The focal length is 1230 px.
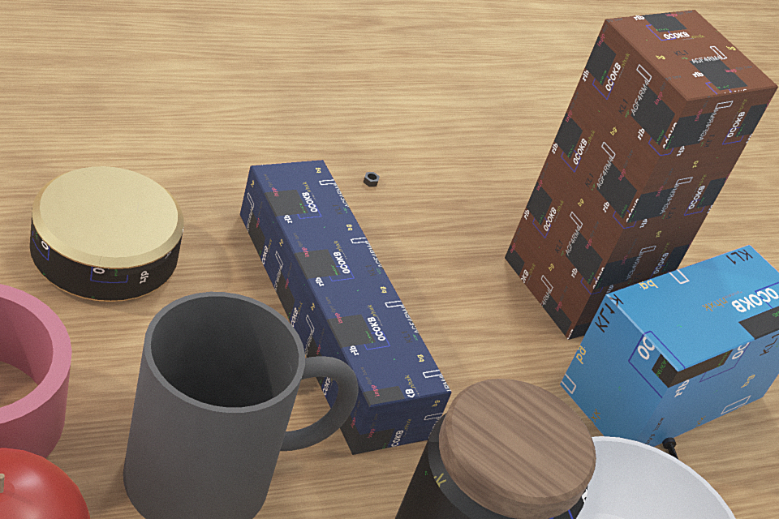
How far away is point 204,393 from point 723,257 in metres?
0.319

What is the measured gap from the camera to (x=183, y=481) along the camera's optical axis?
570 mm

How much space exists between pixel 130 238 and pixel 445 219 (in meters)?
0.229

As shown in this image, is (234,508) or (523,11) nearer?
(234,508)

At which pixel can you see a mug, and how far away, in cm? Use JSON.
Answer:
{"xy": [210, 442], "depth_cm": 55.0}

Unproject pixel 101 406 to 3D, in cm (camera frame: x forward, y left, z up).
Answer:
(64.3, 15.0, -7.7)

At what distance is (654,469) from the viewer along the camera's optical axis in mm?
669

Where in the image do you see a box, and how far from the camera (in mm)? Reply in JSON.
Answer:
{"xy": [635, 161], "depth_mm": 686}

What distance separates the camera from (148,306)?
703 mm

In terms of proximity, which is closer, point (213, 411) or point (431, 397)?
point (213, 411)

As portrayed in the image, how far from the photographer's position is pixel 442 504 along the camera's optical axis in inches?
19.98

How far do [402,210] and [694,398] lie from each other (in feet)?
0.763

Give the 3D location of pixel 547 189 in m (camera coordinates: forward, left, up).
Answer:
(0.758, -0.097, 0.043)

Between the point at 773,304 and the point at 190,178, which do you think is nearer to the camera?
the point at 773,304

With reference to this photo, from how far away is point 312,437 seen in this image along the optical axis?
2.051 ft

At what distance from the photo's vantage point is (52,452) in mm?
616

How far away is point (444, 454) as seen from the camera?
1.660 feet

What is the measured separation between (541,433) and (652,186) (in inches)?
8.77

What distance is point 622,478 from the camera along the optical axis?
2.203 ft
